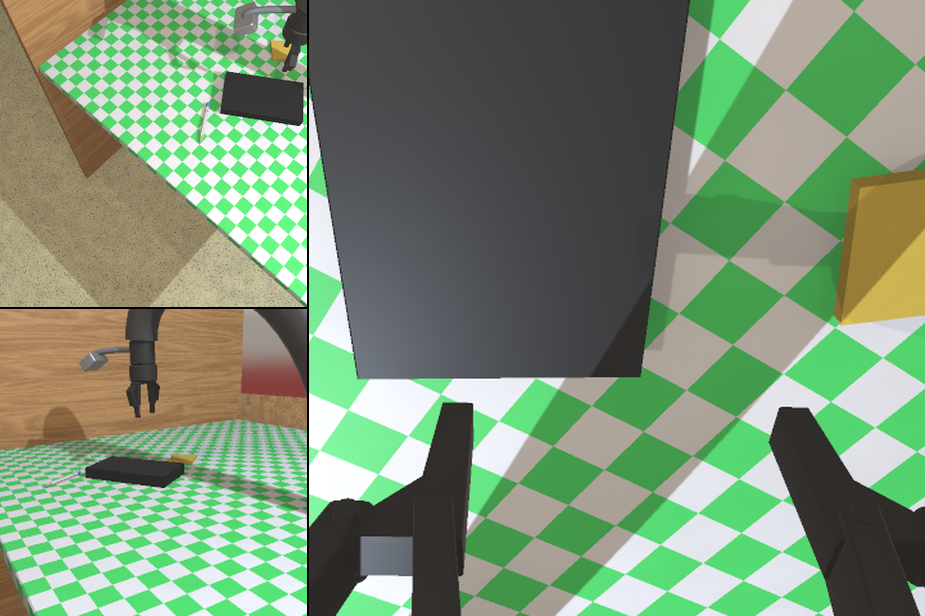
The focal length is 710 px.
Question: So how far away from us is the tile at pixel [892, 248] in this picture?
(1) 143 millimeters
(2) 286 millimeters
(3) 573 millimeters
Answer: 2

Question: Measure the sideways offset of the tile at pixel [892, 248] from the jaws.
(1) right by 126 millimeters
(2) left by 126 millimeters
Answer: 1

